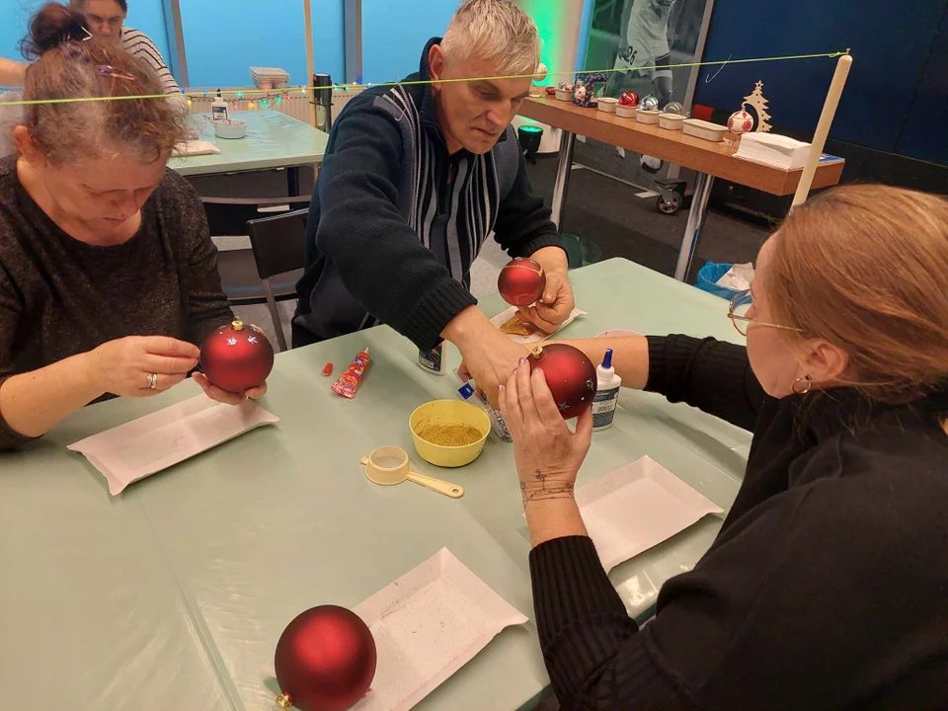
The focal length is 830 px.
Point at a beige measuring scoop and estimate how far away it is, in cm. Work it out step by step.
Pixel: (401, 471)
Endpoints: (362, 457), (463, 494)
Span in pixels = √((463 − 362)² + (494 − 457)²) = 108 px
Physical span ≈ 13.7 cm
Distance = focal length × physical span / span in pixels = 830 × 13.7 / 108 = 105.3 cm
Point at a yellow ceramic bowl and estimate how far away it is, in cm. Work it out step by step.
Pixel: (448, 418)
Endpoints: (412, 430), (490, 433)
Span in pixels = √((490 − 412)² + (433 − 430)²) = 78 px
Physical span ≈ 10.8 cm
Distance = focal length × physical span / span in pixels = 830 × 10.8 / 78 = 114.9 cm
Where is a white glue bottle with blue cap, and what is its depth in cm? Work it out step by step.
Pixel: (605, 394)
Endpoints: (601, 429), (610, 349)
Span in pixels = √((610 − 601)² + (429 − 349)²) = 81 px
Physical span ≈ 11.3 cm
Distance = focal length × physical span / span in pixels = 830 × 11.3 / 81 = 115.8 cm
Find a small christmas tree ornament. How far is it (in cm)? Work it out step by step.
Pixel: (566, 376)
Endpoints: (547, 346), (587, 409)
Span in pixels = √((587 − 547)² + (409 − 346)²) = 75 px
Physical span ≈ 9.0 cm
Distance = focal length × physical span / span in pixels = 830 × 9.0 / 75 = 99.6 cm
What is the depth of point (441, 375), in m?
1.280
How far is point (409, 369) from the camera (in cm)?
128.5
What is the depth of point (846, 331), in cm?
77.7
